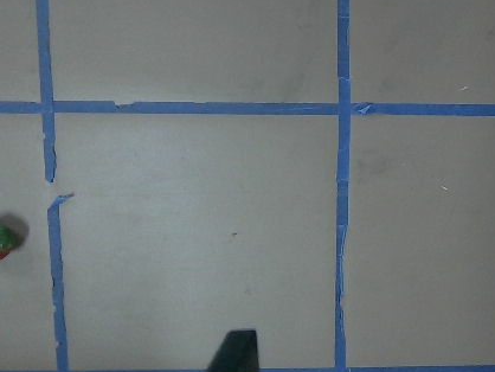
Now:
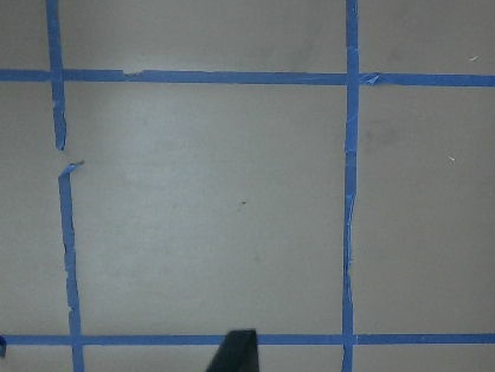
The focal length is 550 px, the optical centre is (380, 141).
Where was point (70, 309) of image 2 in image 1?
[57, 344]
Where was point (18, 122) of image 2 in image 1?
[7, 154]
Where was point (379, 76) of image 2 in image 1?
[370, 106]
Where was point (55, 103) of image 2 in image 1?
[45, 135]
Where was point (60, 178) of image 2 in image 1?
[50, 210]
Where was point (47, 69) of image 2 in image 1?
[38, 100]
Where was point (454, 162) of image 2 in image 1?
[446, 192]
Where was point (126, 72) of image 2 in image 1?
[117, 104]
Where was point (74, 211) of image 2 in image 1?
[62, 243]
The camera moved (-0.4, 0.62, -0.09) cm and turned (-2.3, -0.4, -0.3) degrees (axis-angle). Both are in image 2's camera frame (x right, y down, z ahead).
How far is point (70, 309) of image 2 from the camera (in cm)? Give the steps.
In image 1: (57, 344)
Lens distortion: small
Corrected for the turn = (57, 344) rotated by (2.3, 0.4, 0.3) degrees = (66, 317)
Disparity in y = 317 − 309 = 8 px, too small to triangulate
Depth by eye ≈ 48.6 cm
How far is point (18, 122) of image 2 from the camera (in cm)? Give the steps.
In image 1: (7, 154)
Lens distortion: small
Corrected for the turn = (7, 154) rotated by (2.3, 0.4, 0.3) degrees = (13, 130)
Disparity in y = 130 − 122 = 8 px, too small to triangulate
Depth by eye ≈ 45.7 cm
